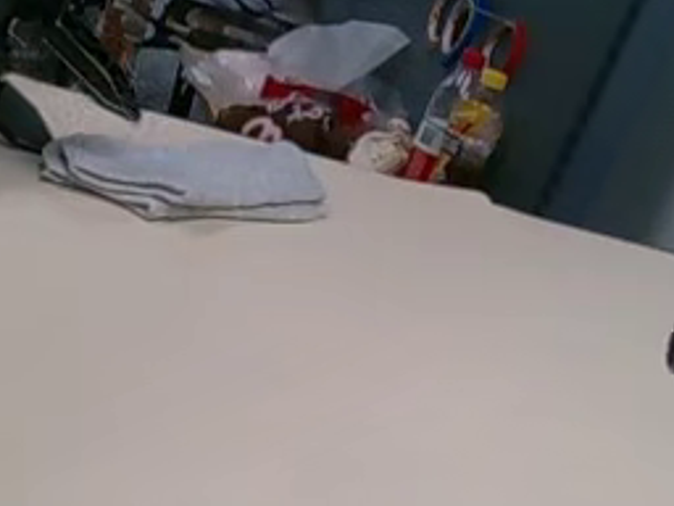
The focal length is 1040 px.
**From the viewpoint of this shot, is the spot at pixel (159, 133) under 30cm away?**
No.

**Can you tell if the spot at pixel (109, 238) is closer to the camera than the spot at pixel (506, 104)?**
Yes.

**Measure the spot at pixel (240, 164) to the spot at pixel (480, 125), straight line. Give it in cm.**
62.2

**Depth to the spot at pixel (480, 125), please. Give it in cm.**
119.4

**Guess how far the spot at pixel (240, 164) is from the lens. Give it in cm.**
62.0

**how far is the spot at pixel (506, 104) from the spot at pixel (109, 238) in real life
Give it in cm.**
82.0

